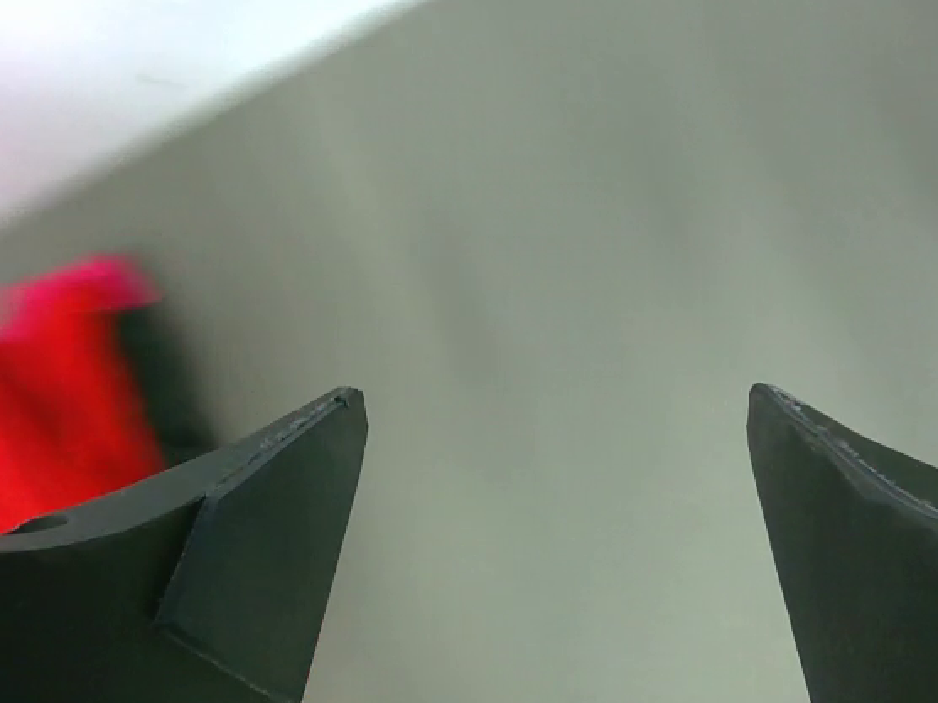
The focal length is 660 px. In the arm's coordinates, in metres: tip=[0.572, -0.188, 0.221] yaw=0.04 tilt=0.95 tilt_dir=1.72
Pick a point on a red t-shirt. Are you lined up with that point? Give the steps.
Red t-shirt: at (68, 386)
Where the gripper would land if it went straight down: (616, 379)
Error right in the picture: about -0.268 m
Error up in the picture: about -0.001 m
Picture right, in the arm's axes = (cos(yaw), sin(yaw)) = (cos(0.04), sin(0.04)) = (0.999, 0.040)
Picture up, in the arm's axes = (-sin(yaw), cos(yaw)) = (-0.040, 0.999)
Move = error right * picture right + error up * picture up = -0.268 * (0.999, 0.040) + (-0.001) * (-0.040, 0.999) = (-0.268, -0.012) m
Target = tip + move = (0.572, -0.188) + (-0.268, -0.012) = (0.304, -0.200) m
Distance to move = sqrt((-0.268)^2 + (-0.012)^2) = 0.268 m
Lined up (within 0.02 m)? 0.268 >= 0.02, so no
